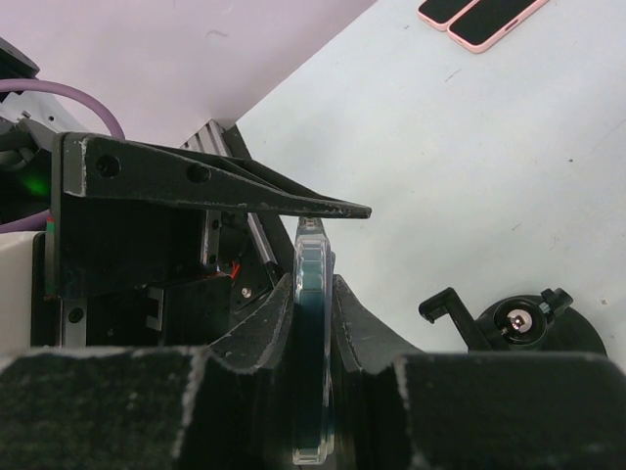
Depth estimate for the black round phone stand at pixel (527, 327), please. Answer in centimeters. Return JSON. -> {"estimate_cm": 21.2}
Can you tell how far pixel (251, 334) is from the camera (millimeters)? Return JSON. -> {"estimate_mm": 87}
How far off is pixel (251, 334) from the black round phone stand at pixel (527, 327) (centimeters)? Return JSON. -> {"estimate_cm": 18.5}
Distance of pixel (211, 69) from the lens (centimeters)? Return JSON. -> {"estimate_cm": 68.7}
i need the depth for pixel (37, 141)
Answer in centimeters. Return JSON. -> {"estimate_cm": 23.1}
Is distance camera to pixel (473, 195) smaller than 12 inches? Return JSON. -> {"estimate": false}
